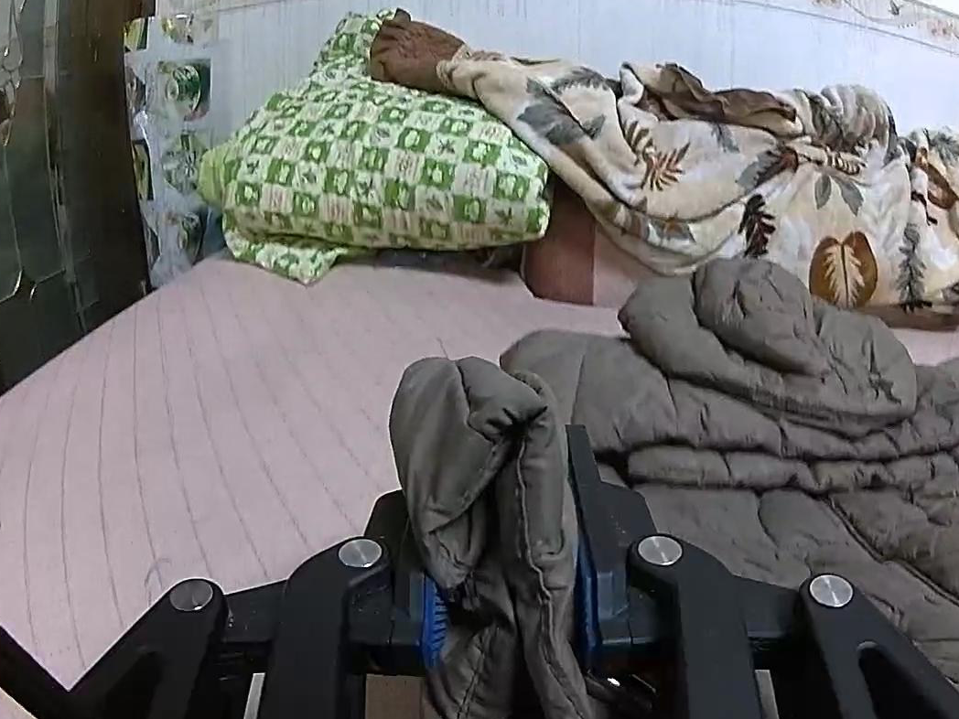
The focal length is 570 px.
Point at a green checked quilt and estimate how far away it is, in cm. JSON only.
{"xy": [377, 162], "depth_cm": 71.9}
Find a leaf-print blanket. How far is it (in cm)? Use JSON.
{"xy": [743, 171], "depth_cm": 76.3}
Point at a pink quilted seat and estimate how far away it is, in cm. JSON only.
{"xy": [194, 400], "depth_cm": 46.7}
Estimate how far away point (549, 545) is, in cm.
7.7
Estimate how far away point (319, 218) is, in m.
0.748
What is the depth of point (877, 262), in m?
0.700
